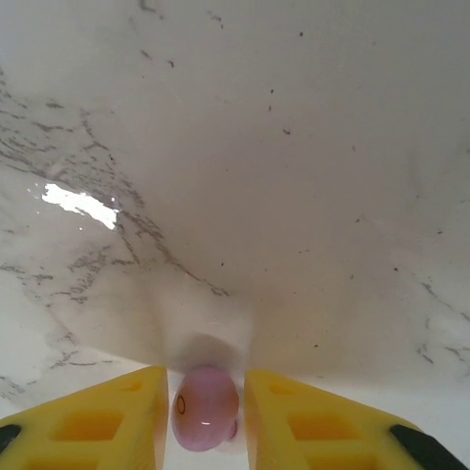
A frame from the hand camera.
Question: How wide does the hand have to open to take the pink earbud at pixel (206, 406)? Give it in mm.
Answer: 16 millimetres

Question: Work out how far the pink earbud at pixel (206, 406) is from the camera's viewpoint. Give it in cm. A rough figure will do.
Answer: 9 centimetres

